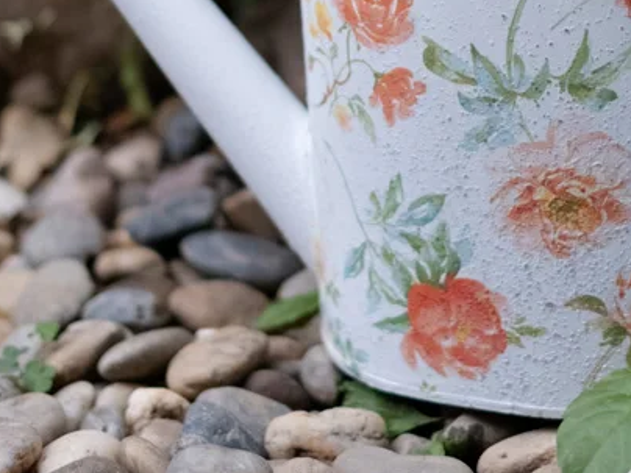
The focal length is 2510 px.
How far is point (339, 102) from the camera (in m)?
0.86
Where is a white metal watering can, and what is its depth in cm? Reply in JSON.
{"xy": [514, 21], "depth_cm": 81.0}
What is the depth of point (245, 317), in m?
0.96
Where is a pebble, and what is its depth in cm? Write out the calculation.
Location: (324, 433)
Endpoints: (266, 439), (383, 426)
Apparent size = √((383 − 266)² + (439 − 426)²) = 118 px
Actual size ≈ 4.0 cm
Depth = focal length × actual size / apparent size = 2510 × 4.0 / 118 = 85.1 cm
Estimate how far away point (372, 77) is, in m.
0.84
